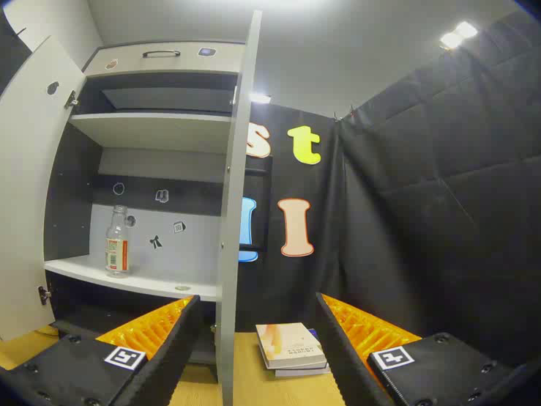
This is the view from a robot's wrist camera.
If I'm looking through this camera, how far away is the bottle near (117, 240)?
I'd say 0.501 metres.

what is distance between the point at (146, 136) and the bottle near (117, 240)
It's about 0.375 metres.

I'd like to know the distance between the point at (115, 61) and the point at (256, 215).
My estimate is 0.887 metres.

Please give distance of the point at (198, 140) from the point at (441, 217).
I'd say 0.893 metres.

Give me the range from the camera to the point at (105, 277).
The camera is 0.439 metres from the point at (105, 277).

Not the pixel distance, the real one: how far is the point at (307, 336) from the point at (105, 277)?
Looks like 0.640 metres.

